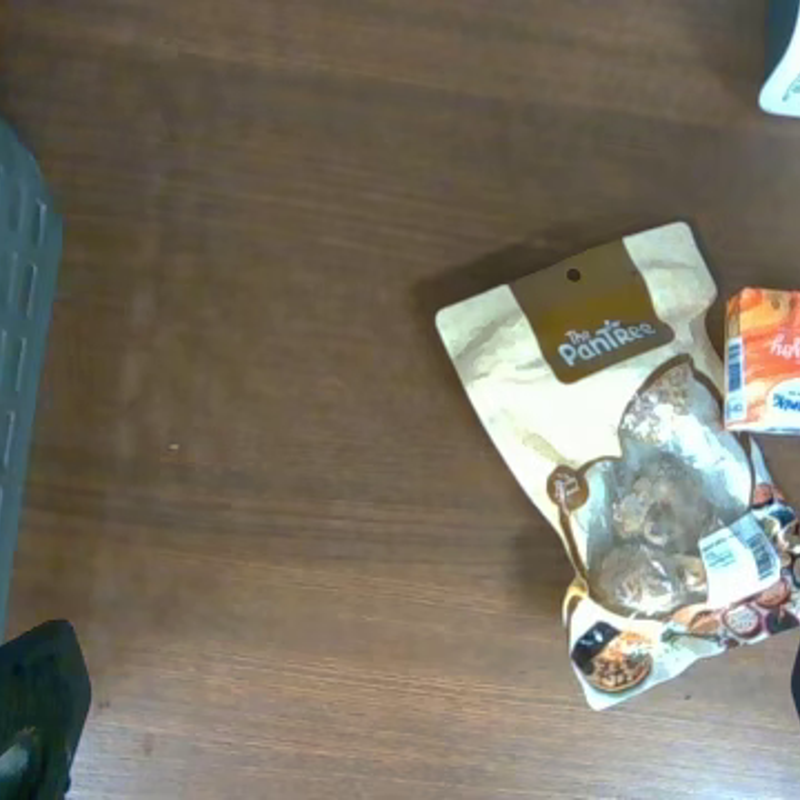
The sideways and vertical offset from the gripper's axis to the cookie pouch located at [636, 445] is 0.099 m to the right and 0.113 m down.
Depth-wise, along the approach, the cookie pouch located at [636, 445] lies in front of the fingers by 0.255 m.
